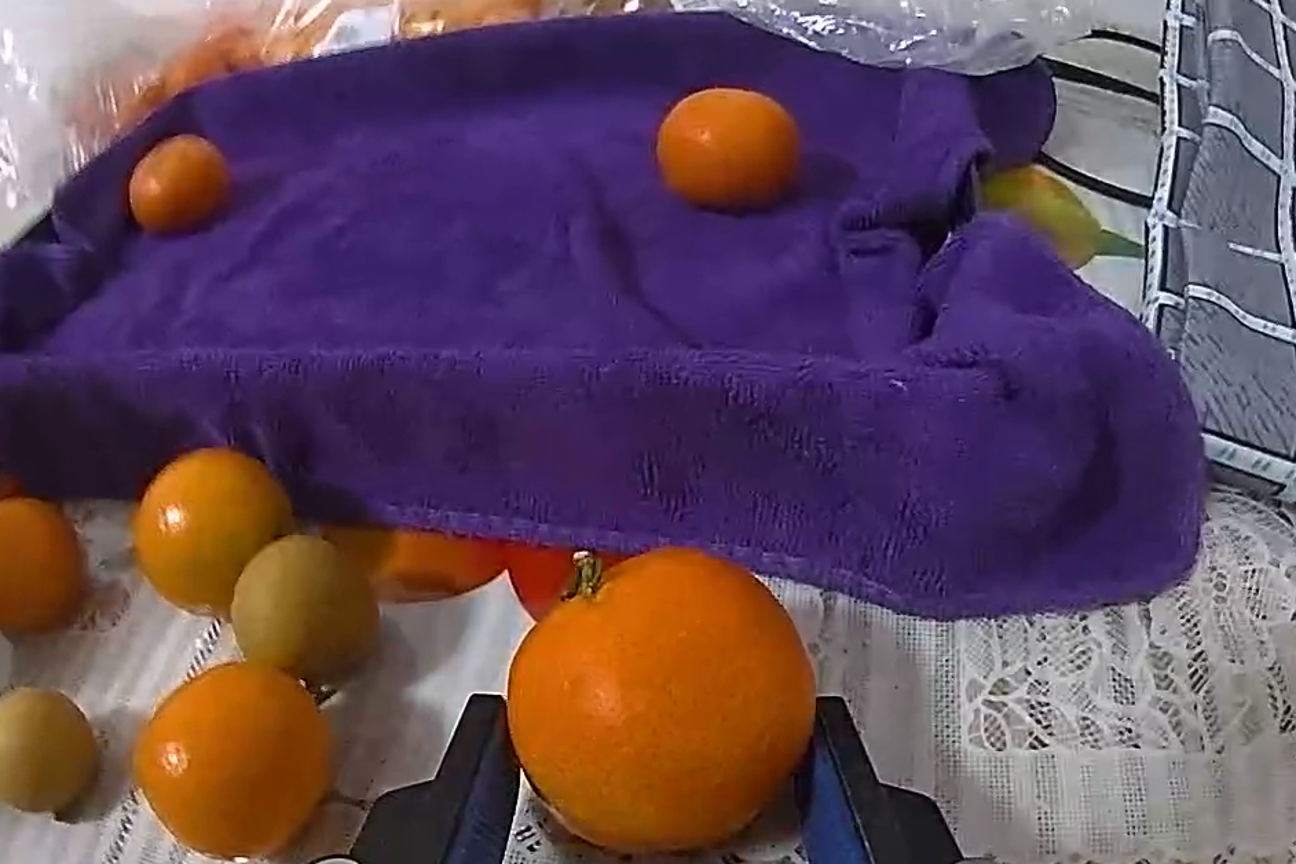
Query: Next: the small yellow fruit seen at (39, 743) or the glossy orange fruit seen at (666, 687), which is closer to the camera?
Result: I'd say the glossy orange fruit.
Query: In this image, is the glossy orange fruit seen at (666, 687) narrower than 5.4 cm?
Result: Yes.
